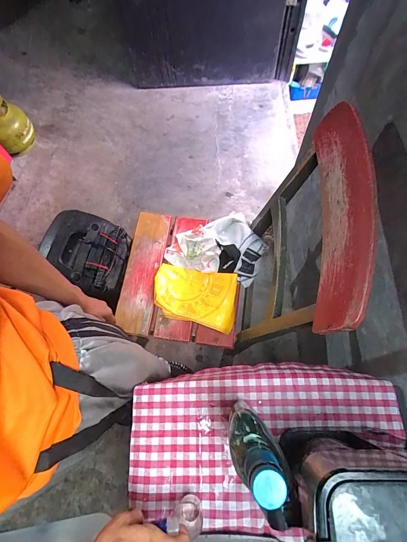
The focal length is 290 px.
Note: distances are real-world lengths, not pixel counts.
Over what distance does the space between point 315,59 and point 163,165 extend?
3.312 feet

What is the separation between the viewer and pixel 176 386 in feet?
1.788

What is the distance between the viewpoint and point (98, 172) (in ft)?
5.074

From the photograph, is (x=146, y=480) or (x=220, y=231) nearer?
(x=146, y=480)

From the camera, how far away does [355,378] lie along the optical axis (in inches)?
20.79

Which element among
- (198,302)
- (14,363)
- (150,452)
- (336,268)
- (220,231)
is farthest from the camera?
(220,231)

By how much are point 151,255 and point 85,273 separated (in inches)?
7.93

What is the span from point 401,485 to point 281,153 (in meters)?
1.443

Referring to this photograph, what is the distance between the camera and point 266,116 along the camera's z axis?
153.7 centimetres

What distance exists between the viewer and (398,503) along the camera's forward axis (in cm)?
25.9

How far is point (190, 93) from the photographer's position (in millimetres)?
1635

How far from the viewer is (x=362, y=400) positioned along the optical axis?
50.9cm

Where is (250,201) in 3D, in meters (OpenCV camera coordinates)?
(0.234, -0.343, 1.413)

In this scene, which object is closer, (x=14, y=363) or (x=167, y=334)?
(x=14, y=363)

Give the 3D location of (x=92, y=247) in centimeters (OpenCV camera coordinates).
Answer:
(-33.3, -7.2, 86.6)

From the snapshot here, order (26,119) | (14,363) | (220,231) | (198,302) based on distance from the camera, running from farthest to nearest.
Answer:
(26,119) → (220,231) → (198,302) → (14,363)

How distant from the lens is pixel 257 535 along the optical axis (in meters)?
0.444

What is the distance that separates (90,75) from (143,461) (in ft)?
6.768

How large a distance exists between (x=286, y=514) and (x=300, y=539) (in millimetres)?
134

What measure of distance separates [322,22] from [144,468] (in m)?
2.136

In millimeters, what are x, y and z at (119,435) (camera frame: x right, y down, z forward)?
(-321, 631, 1090)

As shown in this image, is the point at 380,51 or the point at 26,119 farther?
the point at 26,119

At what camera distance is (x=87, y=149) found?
1634 mm
